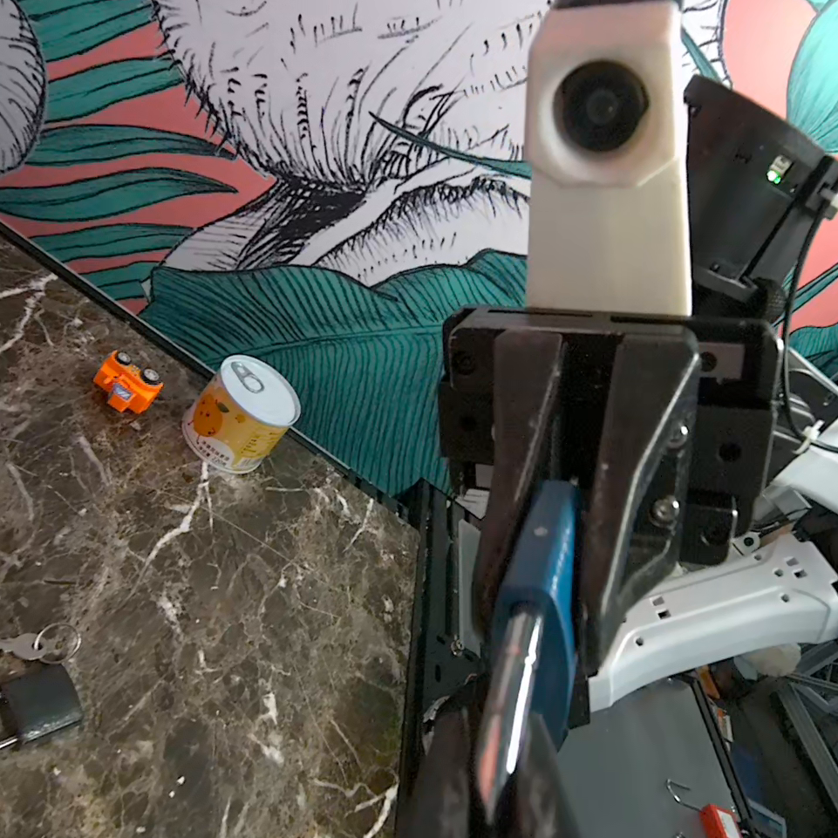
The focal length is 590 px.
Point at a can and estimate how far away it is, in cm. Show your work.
Pixel: (240, 414)
Endpoints: (206, 462), (274, 370)
Apparent size = sqrt((274 - 206)^2 + (462 - 370)^2) = 114 px
Physical size: about 9.3 cm
Depth = focal length * physical size / apparent size = 590 * 9.3 / 114 = 48.1 cm
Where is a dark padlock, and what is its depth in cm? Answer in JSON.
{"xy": [25, 706], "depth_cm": 29.0}
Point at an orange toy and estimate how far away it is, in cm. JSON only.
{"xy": [129, 381], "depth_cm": 45.6}
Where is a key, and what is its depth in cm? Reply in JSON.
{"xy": [25, 644], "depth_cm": 31.7}
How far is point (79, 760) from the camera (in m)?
0.303
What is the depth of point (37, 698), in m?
0.296
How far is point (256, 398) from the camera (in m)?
0.497
